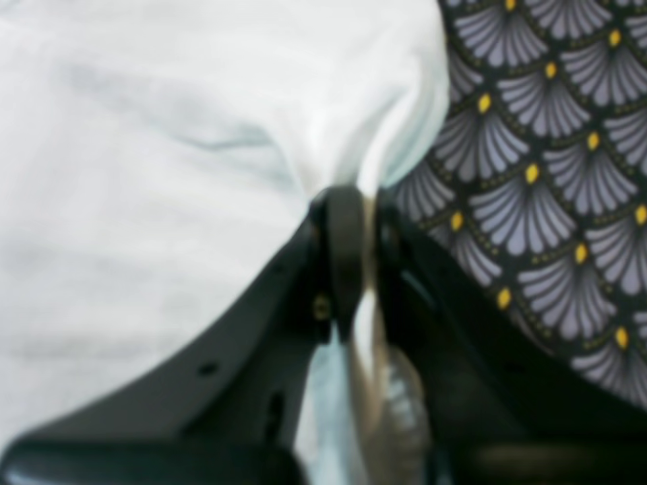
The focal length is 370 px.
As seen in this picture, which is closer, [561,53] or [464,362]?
[464,362]

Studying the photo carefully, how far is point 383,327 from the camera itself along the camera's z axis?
9.8 centimetres

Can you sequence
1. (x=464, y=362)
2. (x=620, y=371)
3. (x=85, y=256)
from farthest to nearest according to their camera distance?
(x=85, y=256), (x=620, y=371), (x=464, y=362)

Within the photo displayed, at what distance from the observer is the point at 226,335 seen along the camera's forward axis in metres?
0.069

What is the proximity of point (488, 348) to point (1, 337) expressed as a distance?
0.146 metres

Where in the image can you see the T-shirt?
[135, 167]

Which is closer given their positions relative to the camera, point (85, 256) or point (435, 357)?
point (435, 357)

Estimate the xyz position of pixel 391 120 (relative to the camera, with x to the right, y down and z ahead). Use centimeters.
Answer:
(2.1, -3.7, 10.9)

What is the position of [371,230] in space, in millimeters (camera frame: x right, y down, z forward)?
(13, -3, 101)

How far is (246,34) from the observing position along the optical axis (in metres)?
0.129

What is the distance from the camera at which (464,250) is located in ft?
0.367

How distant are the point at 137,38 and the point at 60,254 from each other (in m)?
0.079

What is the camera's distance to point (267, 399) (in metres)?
0.069

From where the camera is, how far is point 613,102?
0.114 metres

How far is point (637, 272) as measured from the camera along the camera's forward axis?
10.4 cm

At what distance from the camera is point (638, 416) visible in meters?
0.045

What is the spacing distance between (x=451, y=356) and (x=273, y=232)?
0.221ft

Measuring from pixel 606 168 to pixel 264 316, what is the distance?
0.116 m
